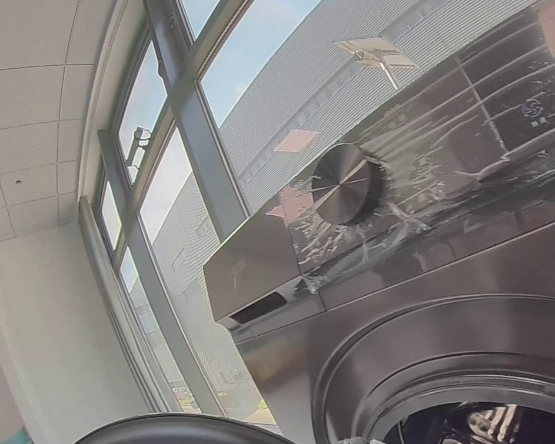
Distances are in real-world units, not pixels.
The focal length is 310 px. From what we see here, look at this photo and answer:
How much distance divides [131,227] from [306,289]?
2.656m

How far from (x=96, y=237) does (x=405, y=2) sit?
373.6 centimetres

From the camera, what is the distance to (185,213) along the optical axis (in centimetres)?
199.7

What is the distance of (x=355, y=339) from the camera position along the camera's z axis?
0.246 meters

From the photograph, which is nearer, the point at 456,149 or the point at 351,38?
the point at 456,149

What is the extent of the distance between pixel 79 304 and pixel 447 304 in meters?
3.862

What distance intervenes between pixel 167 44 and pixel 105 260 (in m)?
2.574

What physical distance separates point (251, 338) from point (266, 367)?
4.2 cm

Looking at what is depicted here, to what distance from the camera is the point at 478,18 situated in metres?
0.624

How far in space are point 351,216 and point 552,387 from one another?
18.5 centimetres

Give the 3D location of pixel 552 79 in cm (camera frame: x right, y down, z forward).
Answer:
(13.5, -8.5, 11.5)

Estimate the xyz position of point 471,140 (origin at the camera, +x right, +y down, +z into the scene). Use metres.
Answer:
(0.106, -0.051, 0.152)

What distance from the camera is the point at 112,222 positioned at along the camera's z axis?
10.730 feet

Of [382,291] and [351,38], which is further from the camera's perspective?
[351,38]

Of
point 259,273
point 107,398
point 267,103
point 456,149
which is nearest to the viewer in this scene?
point 456,149

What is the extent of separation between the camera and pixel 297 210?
275 mm

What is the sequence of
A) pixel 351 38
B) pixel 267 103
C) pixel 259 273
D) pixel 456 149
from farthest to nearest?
pixel 267 103 > pixel 351 38 > pixel 259 273 > pixel 456 149

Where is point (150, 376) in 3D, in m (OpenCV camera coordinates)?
(-1.428, 1.565, 2.994)

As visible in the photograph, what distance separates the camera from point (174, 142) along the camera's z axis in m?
1.972

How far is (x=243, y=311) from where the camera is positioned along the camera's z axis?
36.2 cm

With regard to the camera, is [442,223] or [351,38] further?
[351,38]

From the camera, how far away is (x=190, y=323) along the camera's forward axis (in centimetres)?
226.2

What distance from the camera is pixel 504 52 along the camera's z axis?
13.7 cm
